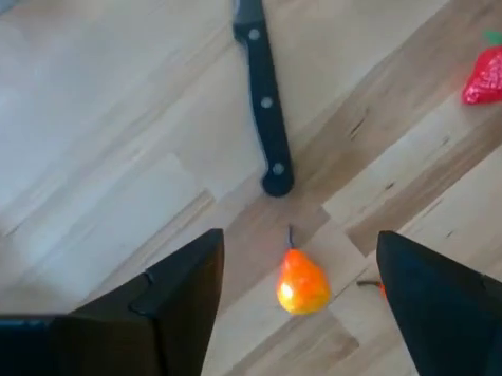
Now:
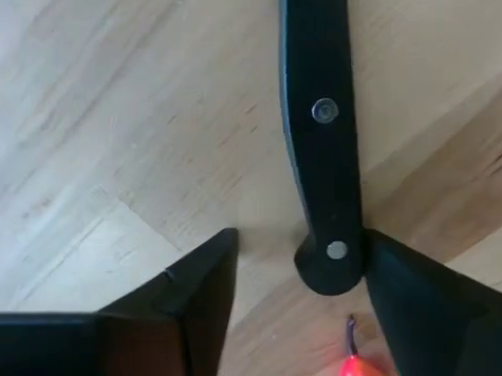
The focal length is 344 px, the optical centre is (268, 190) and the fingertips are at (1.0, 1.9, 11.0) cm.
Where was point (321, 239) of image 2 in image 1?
[271, 164]
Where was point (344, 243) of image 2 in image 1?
[281, 164]
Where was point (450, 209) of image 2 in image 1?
[334, 159]
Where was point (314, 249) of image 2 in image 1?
[268, 171]
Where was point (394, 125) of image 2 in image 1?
[301, 115]
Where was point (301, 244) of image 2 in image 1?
[261, 177]
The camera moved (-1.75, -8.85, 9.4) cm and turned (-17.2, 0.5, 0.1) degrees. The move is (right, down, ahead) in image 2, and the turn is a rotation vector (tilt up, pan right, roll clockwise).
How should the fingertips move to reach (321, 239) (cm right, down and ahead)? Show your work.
Match in image 1: (271, 164)
Lens distortion: small
Without the rotation = (271, 164) rotated by (17.2, -0.5, -0.1) degrees = (268, 54)
Parallax in y = 54 - 239 = -185 px
Pixels from centre = 54 - 190 = -136 px
Depth = (focal length * move down - pixels from centre * move ahead) / parallax = (344 * (-8.85) - (-136) * 9.4) / (-185) = (-3044.4 - (-1278.4)) / (-185) = -1766 / (-185) = 9.5 cm
Right of the camera = (x - centre x) * depth / focal length = (321 - 268) * 9.5 / 344 = 1.5 cm
Down from the camera = (y - centre y) * depth / focal length = (239 - 190) * 9.5 / 344 = 1.4 cm
Offset = (right, down, depth) - fingertips = (1.5, 1.4, 9.5) - (1.0, 1.9, 11.0) = (0.5, -0.5, -1.5) cm
Would the fingertips close on that exact spot? maybe
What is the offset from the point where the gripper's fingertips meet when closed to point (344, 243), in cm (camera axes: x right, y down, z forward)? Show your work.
Match in image 1: (281, 164)
Lens distortion: small
Without the rotation = (281, 164) rotated by (17.2, -0.5, -0.1) degrees = (279, 54)
Parallax in y = 54 - 243 = -189 px
Pixels from centre = 54 - 190 = -136 px
Depth = (focal length * move down - pixels from centre * move ahead) / parallax = (344 * (-8.85) - (-136) * 9.4) / (-189) = (-3044.4 - (-1278.4)) / (-189) = -1766 / (-189) = 9.3 cm
Right of the camera = (x - centre x) * depth / focal length = (344 - 268) * 9.3 / 344 = 2.1 cm
Down from the camera = (y - centre y) * depth / focal length = (243 - 190) * 9.3 / 344 = 1.4 cm
Offset = (right, down, depth) - fingertips = (2.1, 1.4, 9.3) - (1.0, 1.9, 11.0) = (1.1, -0.5, -1.7) cm
Would the fingertips close on that exact spot? yes
